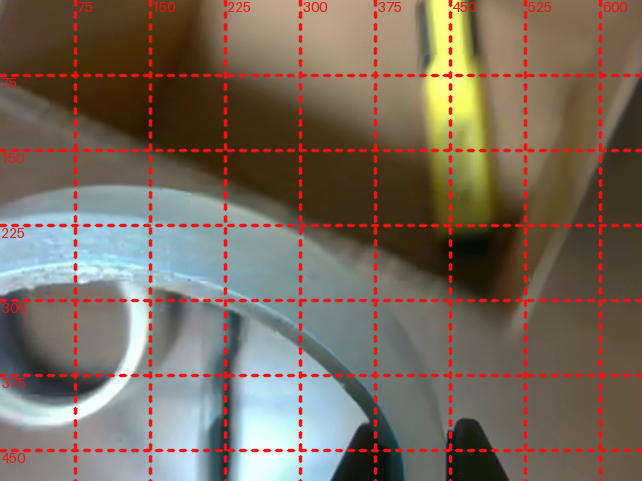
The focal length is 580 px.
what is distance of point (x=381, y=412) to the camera About 0.085 m
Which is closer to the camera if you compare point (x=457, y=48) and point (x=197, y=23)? Point (x=457, y=48)
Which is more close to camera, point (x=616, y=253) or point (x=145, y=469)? Point (x=616, y=253)
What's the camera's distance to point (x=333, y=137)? About 0.272 m
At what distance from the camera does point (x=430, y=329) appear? About 0.261 m
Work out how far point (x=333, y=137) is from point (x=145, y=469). About 0.183 m
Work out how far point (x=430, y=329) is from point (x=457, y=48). About 0.126 m
